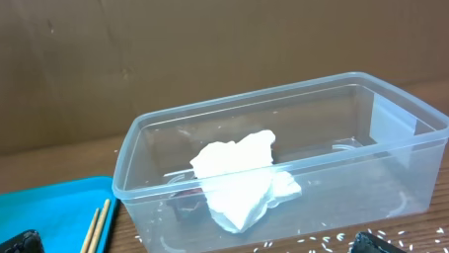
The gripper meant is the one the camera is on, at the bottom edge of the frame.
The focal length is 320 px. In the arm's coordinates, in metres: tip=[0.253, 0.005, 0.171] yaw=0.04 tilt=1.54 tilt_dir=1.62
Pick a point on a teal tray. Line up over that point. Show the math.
Teal tray: pixel (52, 210)
Spot straight below the gripper: below the picture
Error right in the picture ≈ -0.250 m
Error up in the picture ≈ 0.286 m
Picture right, in the arm's axes = (cos(yaw), sin(yaw)) = (cos(0.04), sin(0.04)) = (0.999, 0.040)
Picture up, in the arm's axes = (-sin(yaw), cos(yaw)) = (-0.040, 0.999)
Move = error right × picture right + error up × picture up = -0.250 × (0.999, 0.040) + 0.286 × (-0.040, 0.999) = (-0.261, 0.276) m
Target = tip + move = (0.253, 0.005) + (-0.261, 0.276) = (-0.008, 0.281) m
Length of the move = √((-0.261)² + 0.276²) = 0.380 m
Already lined up (within 0.02 m)? 0.380 ≥ 0.02, so no
